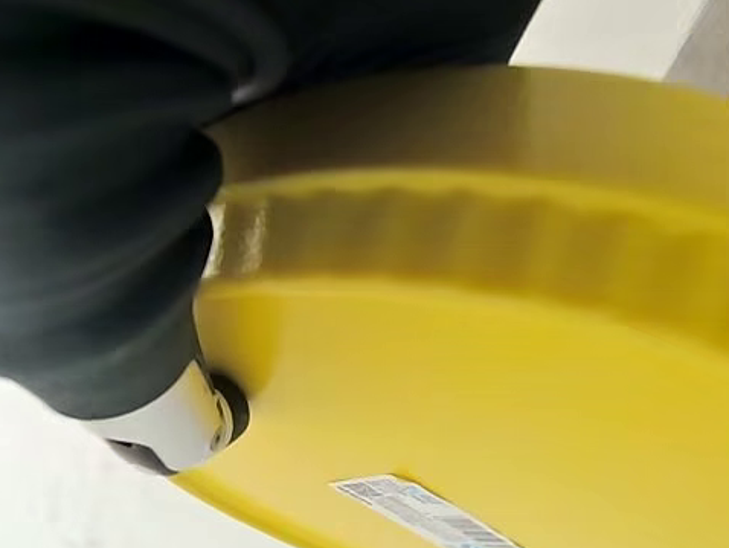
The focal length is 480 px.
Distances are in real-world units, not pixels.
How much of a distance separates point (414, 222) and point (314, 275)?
15mm

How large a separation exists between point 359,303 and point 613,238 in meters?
0.038

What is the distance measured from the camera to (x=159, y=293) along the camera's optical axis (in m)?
0.060

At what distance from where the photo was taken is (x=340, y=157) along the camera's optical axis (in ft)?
0.218

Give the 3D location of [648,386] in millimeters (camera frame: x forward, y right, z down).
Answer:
(87, 49, 20)

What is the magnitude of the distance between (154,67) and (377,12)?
3.4 cm

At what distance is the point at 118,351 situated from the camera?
0.195ft

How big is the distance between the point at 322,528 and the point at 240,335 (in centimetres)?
14.5

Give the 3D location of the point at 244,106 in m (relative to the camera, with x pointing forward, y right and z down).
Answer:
(0.076, -0.019, -0.026)

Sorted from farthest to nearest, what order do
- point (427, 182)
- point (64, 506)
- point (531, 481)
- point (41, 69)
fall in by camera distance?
1. point (64, 506)
2. point (531, 481)
3. point (427, 182)
4. point (41, 69)

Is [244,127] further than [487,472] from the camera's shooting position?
No

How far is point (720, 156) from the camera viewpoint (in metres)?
0.060

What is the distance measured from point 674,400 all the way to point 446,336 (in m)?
0.041

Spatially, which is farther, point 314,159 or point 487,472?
point 487,472

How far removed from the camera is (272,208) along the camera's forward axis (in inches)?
2.80

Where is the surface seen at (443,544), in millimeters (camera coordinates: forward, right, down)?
(178, 30, 104)

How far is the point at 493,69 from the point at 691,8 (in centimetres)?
19.5

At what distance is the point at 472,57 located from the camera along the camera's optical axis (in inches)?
3.26

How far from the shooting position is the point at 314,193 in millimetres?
68

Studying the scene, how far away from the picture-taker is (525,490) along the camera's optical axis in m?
0.132

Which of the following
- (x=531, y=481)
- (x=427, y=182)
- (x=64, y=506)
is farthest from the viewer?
(x=64, y=506)

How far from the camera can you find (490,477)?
12.9cm

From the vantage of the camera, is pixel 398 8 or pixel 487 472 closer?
pixel 398 8
